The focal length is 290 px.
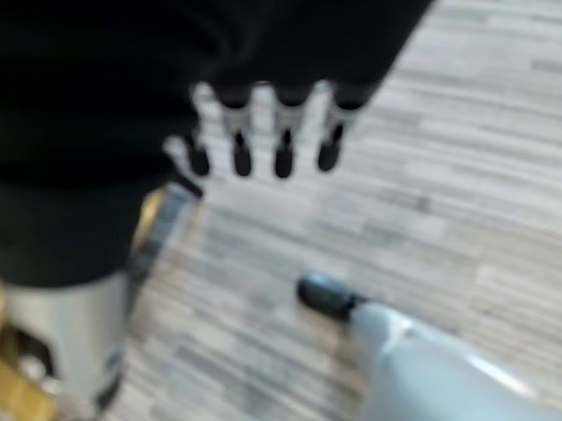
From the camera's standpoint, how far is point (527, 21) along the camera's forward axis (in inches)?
27.01

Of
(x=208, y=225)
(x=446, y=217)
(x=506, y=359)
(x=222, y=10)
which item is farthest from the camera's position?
(x=208, y=225)

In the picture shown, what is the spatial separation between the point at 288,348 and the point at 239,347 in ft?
0.338

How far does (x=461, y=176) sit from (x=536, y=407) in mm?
522

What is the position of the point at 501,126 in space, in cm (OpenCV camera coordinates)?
(45.1, -17.1, 62.4)

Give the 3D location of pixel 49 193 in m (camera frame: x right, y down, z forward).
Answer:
(-0.085, -0.006, 0.105)

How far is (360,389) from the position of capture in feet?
1.725

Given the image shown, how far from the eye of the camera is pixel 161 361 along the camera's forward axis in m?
0.617

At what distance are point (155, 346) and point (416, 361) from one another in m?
0.592

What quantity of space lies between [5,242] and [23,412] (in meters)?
0.669

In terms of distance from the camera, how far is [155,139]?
0.112m

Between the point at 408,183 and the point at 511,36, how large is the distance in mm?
418

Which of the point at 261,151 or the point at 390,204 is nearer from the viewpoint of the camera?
the point at 390,204

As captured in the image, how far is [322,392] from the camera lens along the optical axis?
537 millimetres

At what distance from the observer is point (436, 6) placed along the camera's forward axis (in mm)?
764

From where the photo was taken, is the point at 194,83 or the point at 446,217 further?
the point at 446,217

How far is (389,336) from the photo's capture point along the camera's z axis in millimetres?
296

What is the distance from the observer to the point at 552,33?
2.170 ft

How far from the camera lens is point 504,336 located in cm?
50.5

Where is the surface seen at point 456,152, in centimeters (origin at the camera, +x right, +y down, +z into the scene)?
(36.3, -11.9, 62.8)

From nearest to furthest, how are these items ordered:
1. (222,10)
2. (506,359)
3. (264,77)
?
(222,10) < (264,77) < (506,359)

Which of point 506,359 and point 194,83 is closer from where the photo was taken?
point 194,83

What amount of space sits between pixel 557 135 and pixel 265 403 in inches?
30.39
